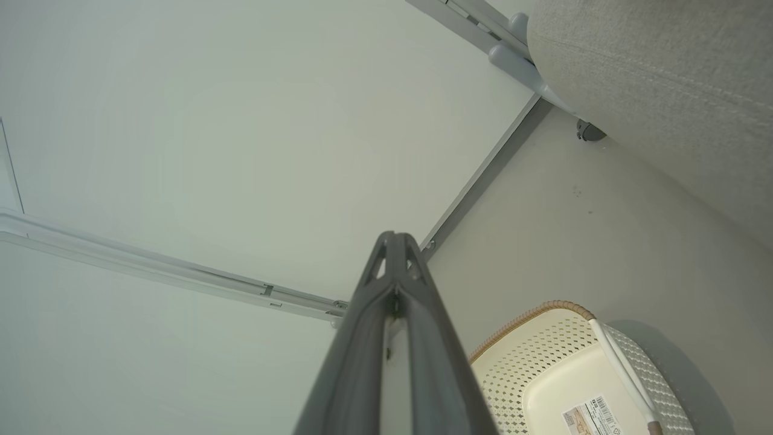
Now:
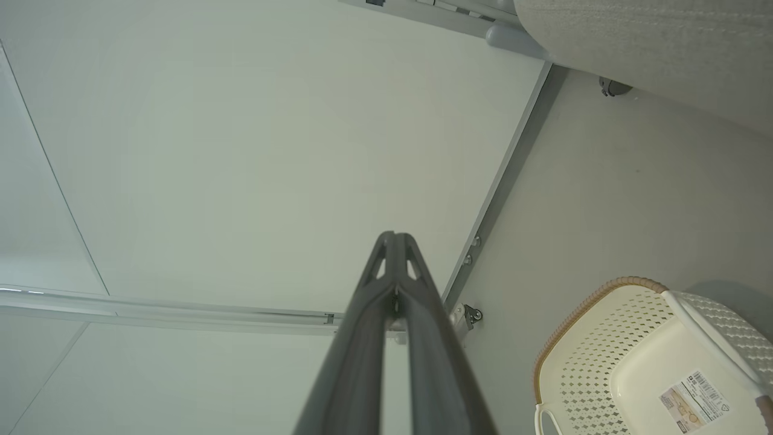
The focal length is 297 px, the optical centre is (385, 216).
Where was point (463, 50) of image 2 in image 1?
[465, 60]
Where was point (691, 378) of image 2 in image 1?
[594, 401]
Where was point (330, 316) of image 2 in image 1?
[268, 288]
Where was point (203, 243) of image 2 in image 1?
[149, 184]
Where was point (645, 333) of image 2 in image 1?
[563, 355]
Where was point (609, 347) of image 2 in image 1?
[530, 362]
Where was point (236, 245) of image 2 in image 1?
[186, 194]
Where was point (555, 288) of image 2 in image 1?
[493, 302]
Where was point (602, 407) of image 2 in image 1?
[512, 415]
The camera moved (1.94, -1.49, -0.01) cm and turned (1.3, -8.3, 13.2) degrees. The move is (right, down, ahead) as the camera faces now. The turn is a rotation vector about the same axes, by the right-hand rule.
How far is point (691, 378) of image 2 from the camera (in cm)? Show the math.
In image 1: (594, 401)
Lens distortion: too large to triangulate
Estimated depth: about 39.3 cm
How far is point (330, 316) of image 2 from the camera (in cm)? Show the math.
In image 1: (268, 288)
Lens distortion: small
With the camera's turn undone = (268, 288) rotated by (-1.3, 8.3, -13.2) degrees = (334, 311)
Shift in y = 311 - 316 = -5 px, too small to triangulate
Estimated depth: about 111.5 cm
